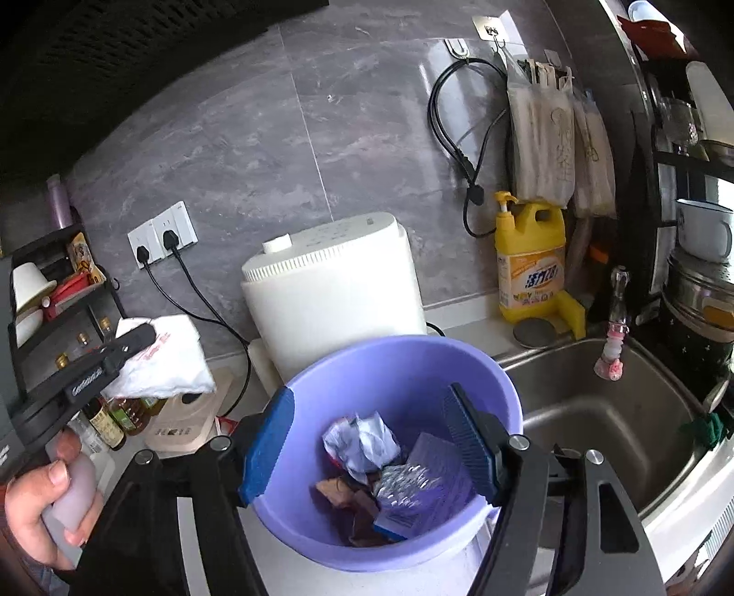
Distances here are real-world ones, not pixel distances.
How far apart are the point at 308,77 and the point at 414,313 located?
42.3cm

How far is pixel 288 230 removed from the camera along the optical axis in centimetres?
46.2

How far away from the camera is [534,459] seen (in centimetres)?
6.2

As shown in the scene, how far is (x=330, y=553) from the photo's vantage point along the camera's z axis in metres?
0.100

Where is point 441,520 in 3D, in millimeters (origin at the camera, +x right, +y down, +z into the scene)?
(56, 155, 165)

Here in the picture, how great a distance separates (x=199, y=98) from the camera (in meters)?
0.330

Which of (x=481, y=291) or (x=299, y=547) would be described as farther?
(x=481, y=291)

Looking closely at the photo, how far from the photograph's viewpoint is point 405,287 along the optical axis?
0.290 m

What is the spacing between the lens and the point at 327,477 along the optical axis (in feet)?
0.801

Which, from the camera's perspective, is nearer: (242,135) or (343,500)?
(343,500)

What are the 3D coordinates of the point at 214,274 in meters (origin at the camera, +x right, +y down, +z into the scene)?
(-0.294, -0.077, 0.487)

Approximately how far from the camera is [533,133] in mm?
330

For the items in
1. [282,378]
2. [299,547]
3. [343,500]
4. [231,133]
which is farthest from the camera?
[231,133]

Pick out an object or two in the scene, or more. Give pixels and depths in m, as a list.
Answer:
- white appliance (330, 284): 0.264 m
- steel sink (597, 413): 0.380 m
- foil blister pack (406, 479): 0.199 m
- purple basin (404, 353): 0.252 m

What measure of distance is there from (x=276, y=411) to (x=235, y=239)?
0.454 m

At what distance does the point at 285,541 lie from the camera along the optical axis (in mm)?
110

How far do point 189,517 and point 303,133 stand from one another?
622mm

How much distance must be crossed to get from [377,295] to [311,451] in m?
0.164
